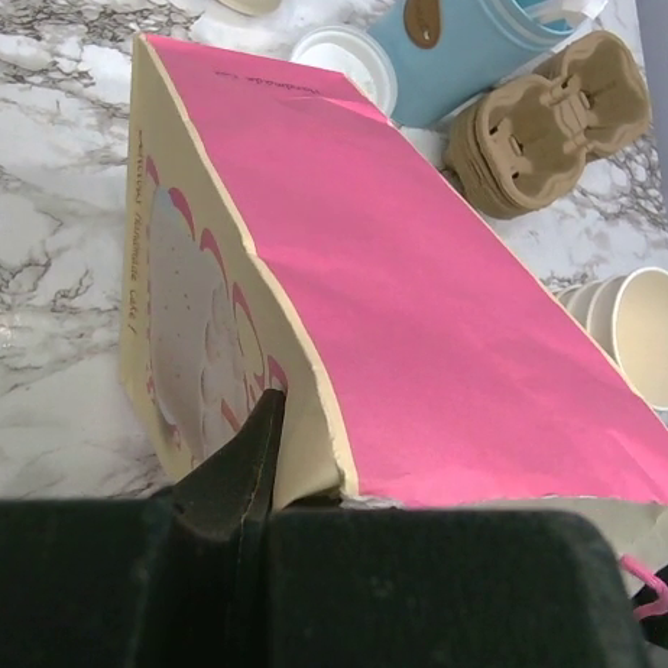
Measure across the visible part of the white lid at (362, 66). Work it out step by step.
Physical span: about 8.4 cm
Endpoints: (306, 34), (397, 86)
Apparent span = sqrt((397 - 306)^2 + (86 - 34)^2) = 105 px
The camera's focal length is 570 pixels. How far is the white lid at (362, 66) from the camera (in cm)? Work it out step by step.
Depth = focal length * physical span / apparent span = 570 * 8.4 / 105 = 45.6 cm
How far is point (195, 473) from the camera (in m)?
0.09
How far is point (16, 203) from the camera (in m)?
0.36
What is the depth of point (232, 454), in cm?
10.0
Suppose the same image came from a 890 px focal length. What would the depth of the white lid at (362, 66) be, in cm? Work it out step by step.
Depth = focal length * physical span / apparent span = 890 * 8.4 / 105 = 71.2 cm
